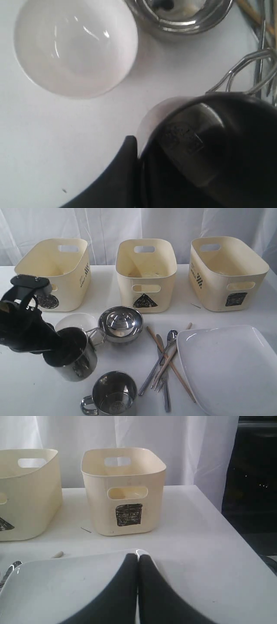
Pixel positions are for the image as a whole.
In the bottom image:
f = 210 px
(1) What horizontal-and-vertical displacement aligns the gripper with the large white plate at x=65, y=589?
Options: 11 centimetres to the left, 16 centimetres down | 11 centimetres to the right, 16 centimetres up | 11 centimetres to the left, 16 centimetres up | 11 centimetres to the right, 16 centimetres down
Solution: 11 centimetres to the left, 16 centimetres down
(2) Compute the distance along the gripper's forward axis from the finger tips to the large white plate at x=65, y=589.
Options: 5 centimetres | 3 centimetres | 17 centimetres | 9 centimetres
Solution: 17 centimetres
